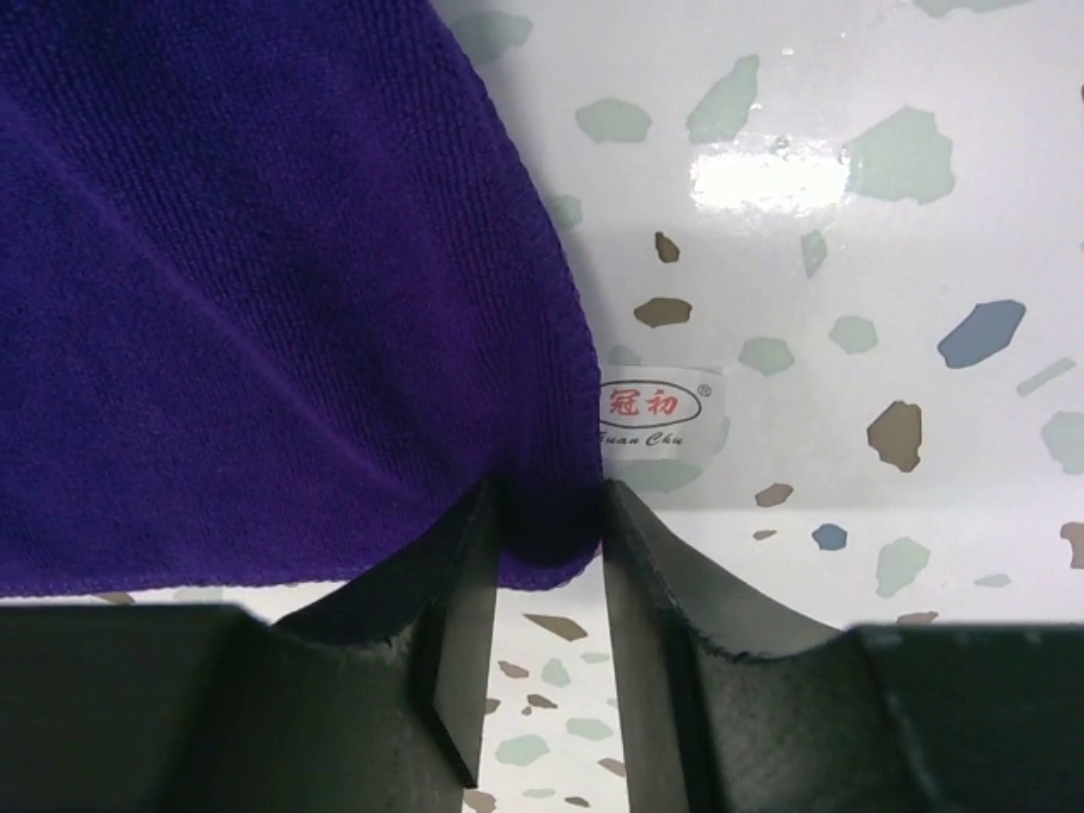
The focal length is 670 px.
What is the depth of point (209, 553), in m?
0.161
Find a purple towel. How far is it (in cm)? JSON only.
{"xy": [292, 312], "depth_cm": 12.1}
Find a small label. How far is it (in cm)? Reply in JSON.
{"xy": [664, 414], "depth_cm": 13.7}
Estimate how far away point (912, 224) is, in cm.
11.2
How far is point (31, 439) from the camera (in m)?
0.142
